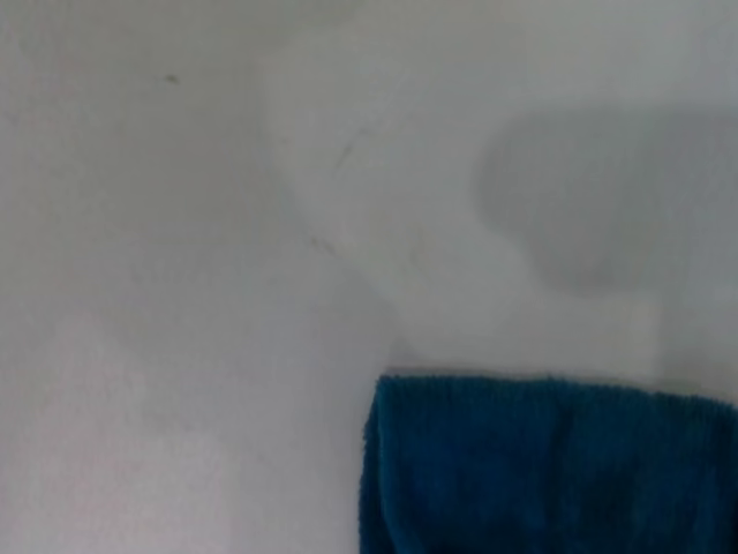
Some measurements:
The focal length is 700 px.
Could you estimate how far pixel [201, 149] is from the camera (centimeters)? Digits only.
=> 19.4
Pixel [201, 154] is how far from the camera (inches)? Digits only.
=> 7.6
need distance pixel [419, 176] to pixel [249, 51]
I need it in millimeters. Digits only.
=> 57
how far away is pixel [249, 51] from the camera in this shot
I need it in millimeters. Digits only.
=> 192
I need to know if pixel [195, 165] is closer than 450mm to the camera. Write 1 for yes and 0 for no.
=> 1
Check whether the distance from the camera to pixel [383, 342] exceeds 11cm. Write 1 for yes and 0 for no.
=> 1
